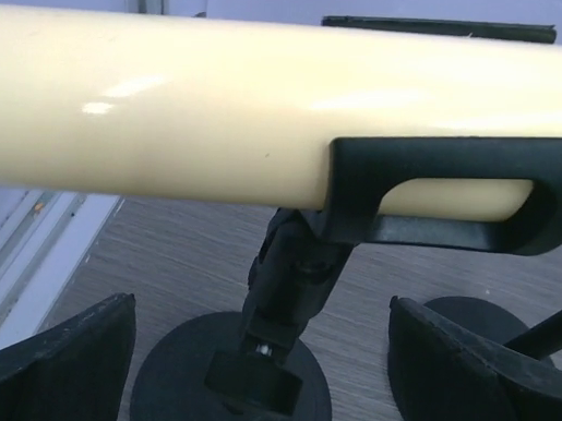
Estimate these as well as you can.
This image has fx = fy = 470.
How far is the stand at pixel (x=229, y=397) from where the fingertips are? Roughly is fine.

30 millimetres.

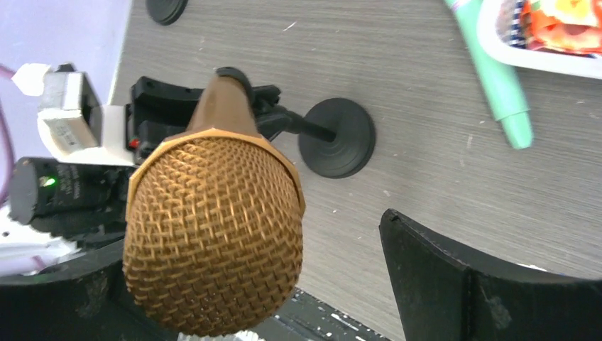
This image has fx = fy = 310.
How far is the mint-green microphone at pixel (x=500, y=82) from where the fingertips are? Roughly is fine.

295 millimetres.

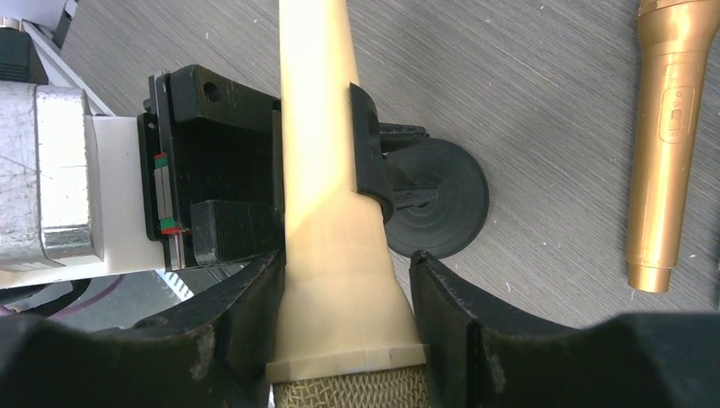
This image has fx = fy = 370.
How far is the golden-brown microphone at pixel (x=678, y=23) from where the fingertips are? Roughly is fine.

269 millimetres.

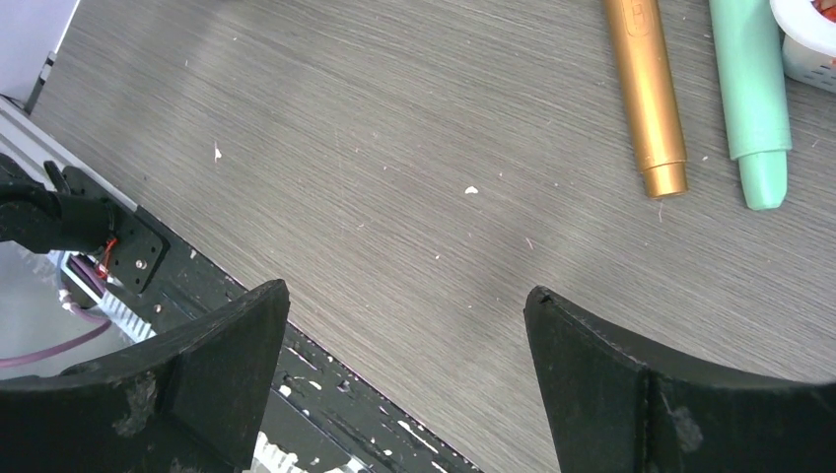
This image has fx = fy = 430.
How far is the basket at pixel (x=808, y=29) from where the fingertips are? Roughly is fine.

233 millimetres.

